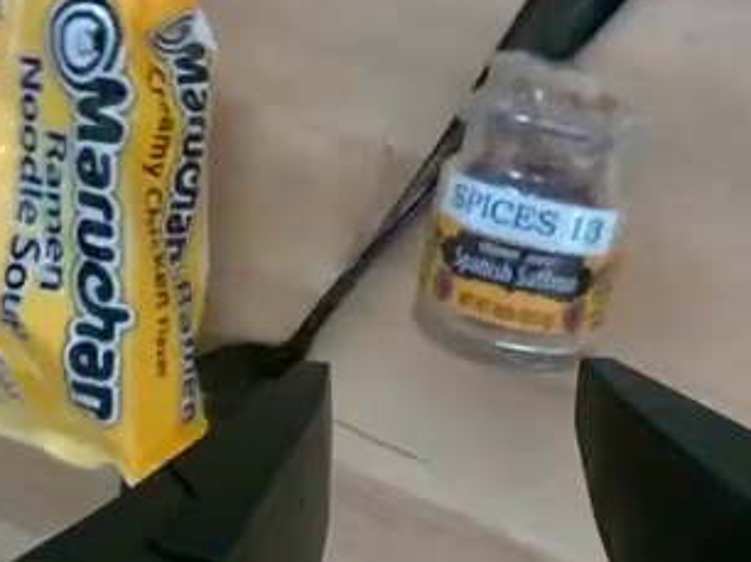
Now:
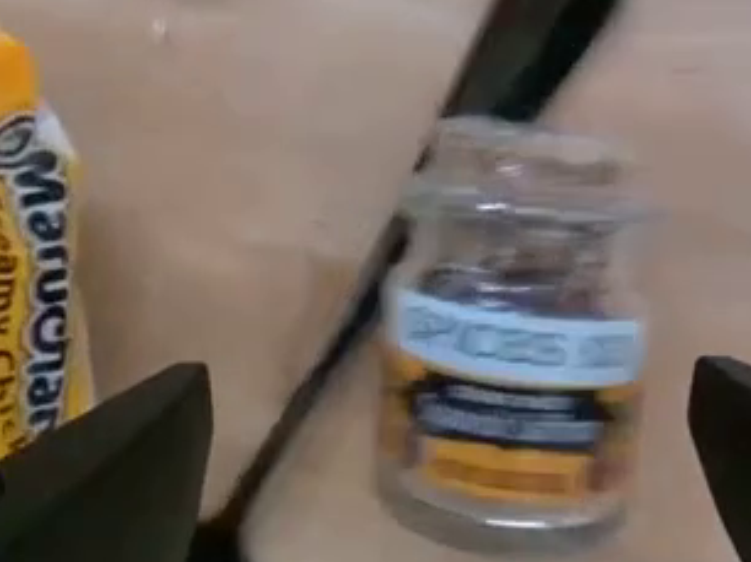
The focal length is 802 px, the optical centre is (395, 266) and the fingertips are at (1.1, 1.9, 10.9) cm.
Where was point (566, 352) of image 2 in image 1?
[562, 226]
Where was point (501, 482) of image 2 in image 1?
[504, 315]
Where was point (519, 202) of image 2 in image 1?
[543, 118]
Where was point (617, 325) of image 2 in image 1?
[601, 212]
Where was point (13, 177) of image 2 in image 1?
[173, 61]
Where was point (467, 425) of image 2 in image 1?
[485, 271]
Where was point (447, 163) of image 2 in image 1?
[496, 85]
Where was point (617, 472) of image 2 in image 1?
[589, 318]
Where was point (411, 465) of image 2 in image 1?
[442, 298]
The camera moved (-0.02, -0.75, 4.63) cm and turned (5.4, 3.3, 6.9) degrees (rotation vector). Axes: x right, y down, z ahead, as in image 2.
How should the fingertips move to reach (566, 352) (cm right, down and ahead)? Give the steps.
In image 1: (562, 226)
Lens distortion: small
Corrected for the turn = (562, 226) rotated by (-5.4, -3.3, -6.9) degrees = (513, 285)
Shift in y = 285 - 352 = -67 px
Pixels from centre = 285 - 266 = 19 px
Depth = (focal length * move down - pixels from centre * move ahead) / shift = (802 * (-0.75) - 19 * 4.63) / (-67) = (-601.5 - 87.97) / (-67) = -689.47 / (-67) = 10.3 cm
Right of the camera = (x - centre x) * depth / focal length = (566 - 395) * 10.3 / 802 = 2.2 cm
Down from the camera = (y - centre y) * depth / focal length = (352 - 266) * 10.3 / 802 = 1.1 cm
From the fingertips = (right, down, depth) - fingertips = (2.2, 1.1, 10.3) - (1.1, 1.9, 10.9) = (1.1, -0.8, -0.6) cm
Between the fingers? yes
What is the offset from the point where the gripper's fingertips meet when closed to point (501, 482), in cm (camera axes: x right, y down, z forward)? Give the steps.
In image 1: (504, 315)
Lens distortion: small
Corrected for the turn = (504, 315) rotated by (-5.4, -3.3, -6.9) degrees = (468, 380)
Shift in y = 380 - 482 = -102 px
Pixels from centre = 380 - 266 = 114 px
Depth = (focal length * move down - pixels from centre * move ahead) / shift = (802 * (-0.75) - 114 * 4.63) / (-102) = (-601.5 - 527.82) / (-102) = -1129.32 / (-102) = 11.1 cm
Right of the camera = (x - centre x) * depth / focal length = (501 - 395) * 11.1 / 802 = 1.5 cm
Down from the camera = (y - centre y) * depth / focal length = (482 - 266) * 11.1 / 802 = 3.0 cm
From the fingertips = (right, down, depth) - fingertips = (1.5, 3.0, 11.1) - (1.1, 1.9, 10.9) = (0.4, 1.1, 0.2) cm
Between the fingers? maybe
